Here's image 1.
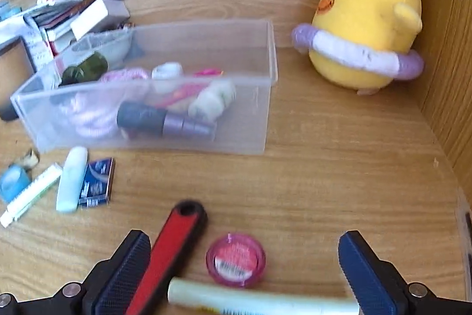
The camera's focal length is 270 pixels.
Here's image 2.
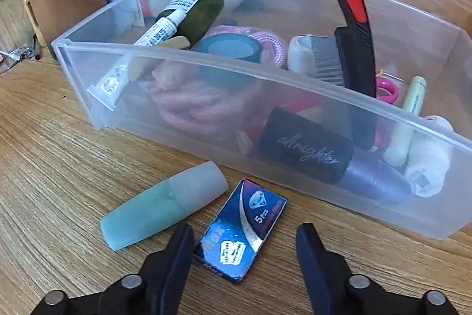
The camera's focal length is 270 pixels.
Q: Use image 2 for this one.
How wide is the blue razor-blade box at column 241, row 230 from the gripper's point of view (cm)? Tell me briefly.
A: roughly 2.7 cm
